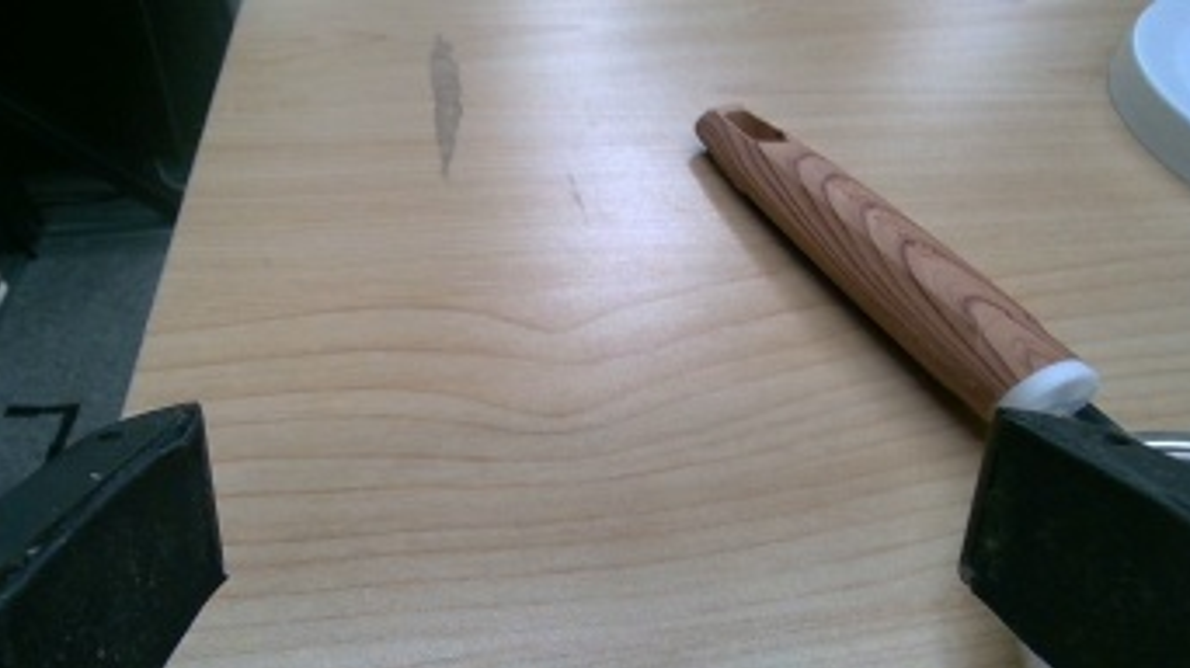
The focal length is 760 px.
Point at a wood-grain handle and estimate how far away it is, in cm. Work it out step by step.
Position in the image: (958, 325)
Endpoints: (858, 302), (921, 228)
Span in the image = √((921 − 858)² + (302 − 228)²) = 97 px
Real span ≈ 2.0 cm
Depth = focal length × real span / span in the image = 760 × 2.0 / 97 = 15.7 cm
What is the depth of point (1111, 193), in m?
0.205
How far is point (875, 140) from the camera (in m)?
0.223
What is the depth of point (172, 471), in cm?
7.9
